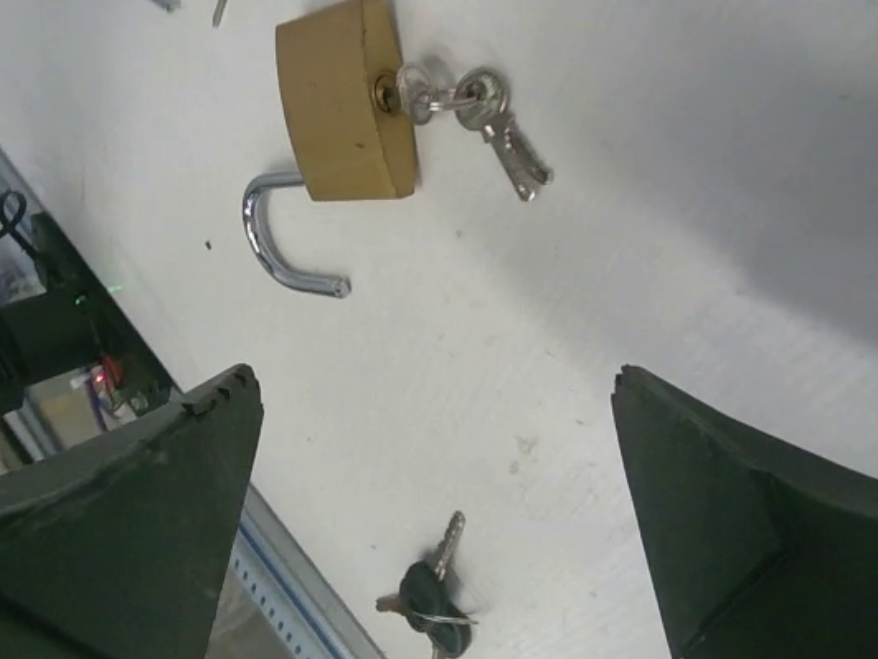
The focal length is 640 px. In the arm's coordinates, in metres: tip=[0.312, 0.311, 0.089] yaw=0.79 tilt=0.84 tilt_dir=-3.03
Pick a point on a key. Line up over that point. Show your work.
Key: pixel (484, 85)
Where the gripper would land: (590, 293)
Error right in the image ≈ -0.040 m
Error up in the image ≈ 0.060 m
Image right, in the arm's axes = (cos(yaw), sin(yaw)) = (cos(0.79), sin(0.79)) = (0.704, 0.710)
Image up, in the arm's axes = (-sin(yaw), cos(yaw)) = (-0.710, 0.704)
Move = error right × image right + error up × image up = -0.040 × (0.704, 0.710) + 0.060 × (-0.710, 0.704) = (-0.071, 0.014) m
New position = tip + move = (0.312, 0.311) + (-0.071, 0.014) = (0.241, 0.325) m
Length of the move = √((-0.071)² + 0.014²) = 0.072 m
Lined up before the move (within 0.02 m)? 0.072 ≥ 0.02, so no
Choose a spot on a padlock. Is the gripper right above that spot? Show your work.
Padlock: pixel (337, 52)
Where the gripper would land: (590, 293)
Error right in the image ≈ -0.092 m
Error up in the image ≈ 0.069 m
Image right, in the arm's axes = (cos(yaw), sin(yaw)) = (cos(0.79), sin(0.79)) = (0.704, 0.710)
Image up, in the arm's axes = (-sin(yaw), cos(yaw)) = (-0.710, 0.704)
Move = error right × image right + error up × image up = -0.092 × (0.704, 0.710) + 0.069 × (-0.710, 0.704) = (-0.114, -0.017) m
New position = tip + move = (0.312, 0.311) + (-0.114, -0.017) = (0.198, 0.294) m
Length of the move = √((-0.114)² + (-0.017)²) = 0.115 m
Lined up (within 0.02 m)? 0.115 ≥ 0.02, so no
